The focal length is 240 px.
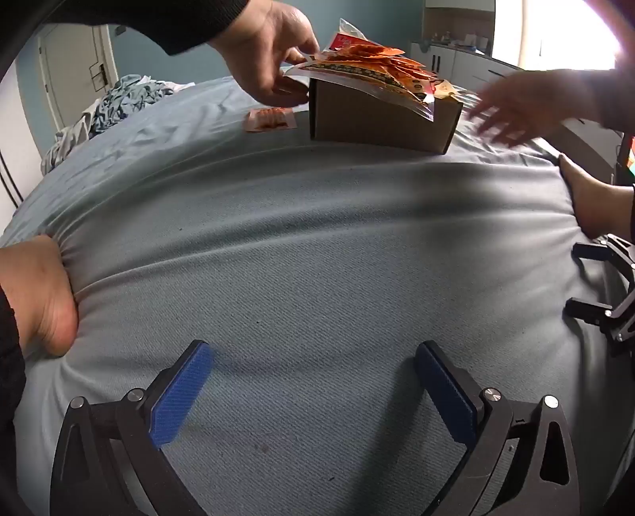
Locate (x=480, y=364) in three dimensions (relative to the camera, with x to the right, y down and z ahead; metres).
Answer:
(0.084, 0.047, 0.097)

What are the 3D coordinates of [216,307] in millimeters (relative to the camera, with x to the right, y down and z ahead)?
(-51, 19, 120)

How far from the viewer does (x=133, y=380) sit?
94 mm

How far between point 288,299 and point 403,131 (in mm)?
206

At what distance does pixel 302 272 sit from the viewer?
0.432 ft

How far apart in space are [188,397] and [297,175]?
0.563ft

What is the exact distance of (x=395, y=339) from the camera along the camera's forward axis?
0.355ft

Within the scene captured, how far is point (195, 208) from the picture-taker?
0.168 m

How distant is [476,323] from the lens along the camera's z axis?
110 millimetres

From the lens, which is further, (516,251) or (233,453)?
(516,251)

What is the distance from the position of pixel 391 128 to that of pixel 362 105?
38 millimetres

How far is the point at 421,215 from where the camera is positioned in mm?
160

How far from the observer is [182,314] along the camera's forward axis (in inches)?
4.61

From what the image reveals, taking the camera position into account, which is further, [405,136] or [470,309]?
[405,136]

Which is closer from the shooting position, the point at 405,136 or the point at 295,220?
the point at 295,220

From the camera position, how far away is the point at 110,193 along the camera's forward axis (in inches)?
7.96

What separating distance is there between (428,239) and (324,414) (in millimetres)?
119

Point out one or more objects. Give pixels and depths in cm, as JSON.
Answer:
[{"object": "blue-grey bed sheet", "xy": [318, 238], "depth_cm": 14.6}, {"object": "brown cardboard box", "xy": [381, 119], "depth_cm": 20.0}]
